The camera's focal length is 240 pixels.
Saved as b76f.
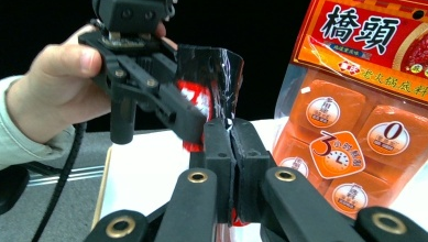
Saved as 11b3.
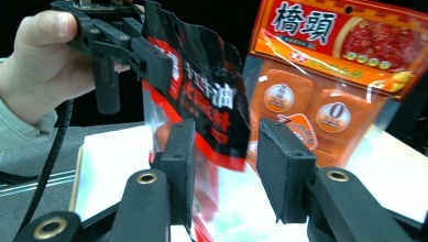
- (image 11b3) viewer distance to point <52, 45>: 8.3 inches.
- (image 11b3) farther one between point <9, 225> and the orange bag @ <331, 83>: Point <9, 225>.
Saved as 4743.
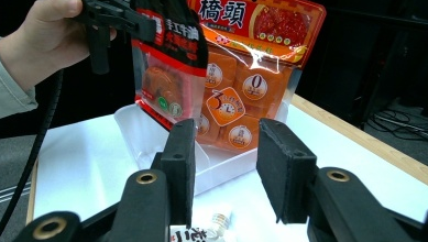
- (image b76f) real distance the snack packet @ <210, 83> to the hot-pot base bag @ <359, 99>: 7.9 inches.
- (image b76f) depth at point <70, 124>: 10.4 inches.
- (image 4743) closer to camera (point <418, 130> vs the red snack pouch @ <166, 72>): The red snack pouch @ <166, 72>.
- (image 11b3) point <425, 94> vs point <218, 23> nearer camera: Point <218, 23>.
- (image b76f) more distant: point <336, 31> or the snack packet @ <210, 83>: Point <336, 31>.
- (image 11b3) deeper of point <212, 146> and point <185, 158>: Point <212, 146>.
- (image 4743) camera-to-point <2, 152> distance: 55.1 inches.
